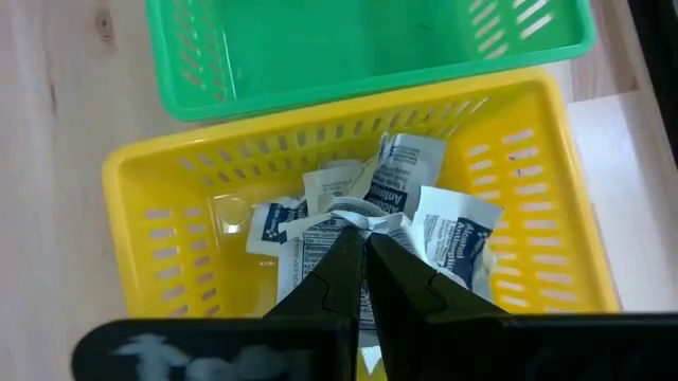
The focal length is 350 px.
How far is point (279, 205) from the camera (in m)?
0.150
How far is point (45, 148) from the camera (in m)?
0.165
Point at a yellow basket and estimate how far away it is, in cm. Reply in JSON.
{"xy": [189, 180], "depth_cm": 13.8}
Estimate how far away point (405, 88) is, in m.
0.121
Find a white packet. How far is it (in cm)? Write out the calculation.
Location: (286, 210)
Edge pixels: (271, 255), (283, 197)
Size in pixels = √((283 - 271)² + (255 - 197)²) = 59 px
True size ≈ 2.5 cm
Depth = focal length × true size / size in pixels = 350 × 2.5 / 59 = 14.8 cm
